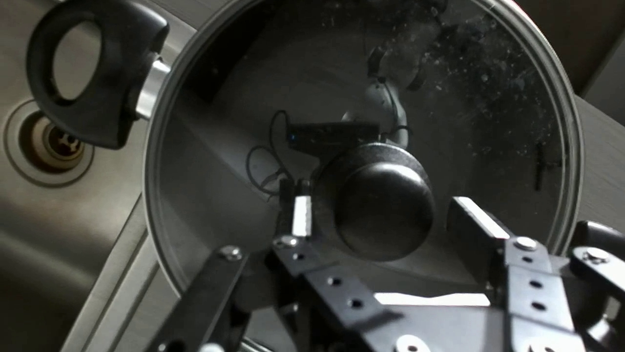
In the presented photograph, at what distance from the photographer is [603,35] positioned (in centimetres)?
117.8

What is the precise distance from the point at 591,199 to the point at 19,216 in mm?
679

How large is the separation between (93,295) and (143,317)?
1.86 inches

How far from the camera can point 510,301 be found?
0.294ft

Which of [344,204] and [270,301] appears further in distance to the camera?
[344,204]

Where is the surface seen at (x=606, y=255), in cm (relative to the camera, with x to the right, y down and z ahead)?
(9.3, 2.5, 11.3)

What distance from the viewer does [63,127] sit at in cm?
19.7

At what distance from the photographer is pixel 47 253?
1.628 ft

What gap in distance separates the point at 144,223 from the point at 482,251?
10.72 inches

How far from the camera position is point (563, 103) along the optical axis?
20.7 cm

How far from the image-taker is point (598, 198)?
326 millimetres

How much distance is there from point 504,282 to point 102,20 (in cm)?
22.4

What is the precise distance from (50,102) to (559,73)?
0.928ft

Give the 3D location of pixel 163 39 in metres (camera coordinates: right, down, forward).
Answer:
(-0.089, -0.082, 0.213)

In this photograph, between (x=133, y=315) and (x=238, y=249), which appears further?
(x=133, y=315)

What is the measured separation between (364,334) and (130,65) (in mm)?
188

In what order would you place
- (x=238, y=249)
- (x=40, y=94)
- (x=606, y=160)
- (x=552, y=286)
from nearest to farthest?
(x=552, y=286) → (x=238, y=249) → (x=40, y=94) → (x=606, y=160)

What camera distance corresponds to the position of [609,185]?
323 millimetres

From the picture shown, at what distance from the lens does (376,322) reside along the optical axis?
0.079 m

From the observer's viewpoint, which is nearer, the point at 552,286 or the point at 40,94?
the point at 552,286

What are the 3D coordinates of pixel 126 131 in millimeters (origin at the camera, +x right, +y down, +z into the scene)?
(-109, -27, 210)

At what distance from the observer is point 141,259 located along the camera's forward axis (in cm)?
31.1

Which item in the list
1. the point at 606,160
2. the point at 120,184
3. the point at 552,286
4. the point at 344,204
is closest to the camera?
the point at 552,286
